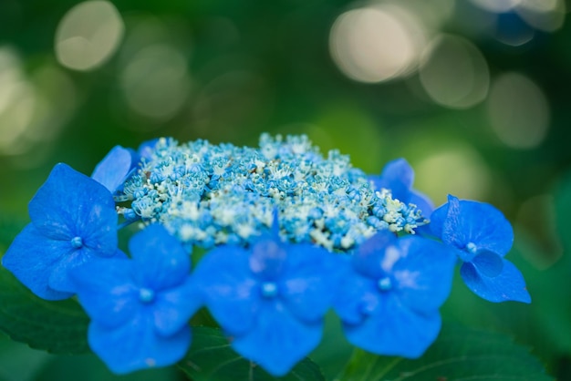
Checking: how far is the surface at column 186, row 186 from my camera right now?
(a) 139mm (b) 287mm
b
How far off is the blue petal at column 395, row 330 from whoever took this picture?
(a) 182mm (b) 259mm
b
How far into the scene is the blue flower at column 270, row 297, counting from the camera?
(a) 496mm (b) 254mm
b
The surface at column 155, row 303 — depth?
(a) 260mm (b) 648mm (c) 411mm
a
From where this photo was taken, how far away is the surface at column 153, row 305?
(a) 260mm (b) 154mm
a
